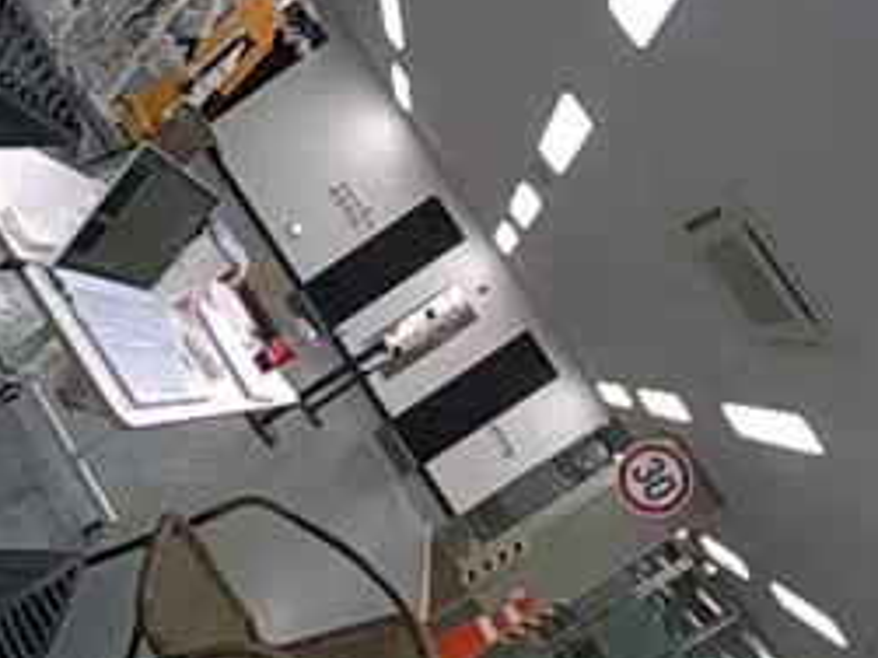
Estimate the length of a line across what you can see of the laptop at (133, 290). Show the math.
Actual size: about 36.0 cm
Opposite edges: (131, 400), (136, 155)
Size in pixels = sqrt((136 - 131)^2 + (400 - 155)^2) = 245 px
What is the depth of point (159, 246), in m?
1.35
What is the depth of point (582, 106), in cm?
469.6
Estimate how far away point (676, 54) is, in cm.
334.0
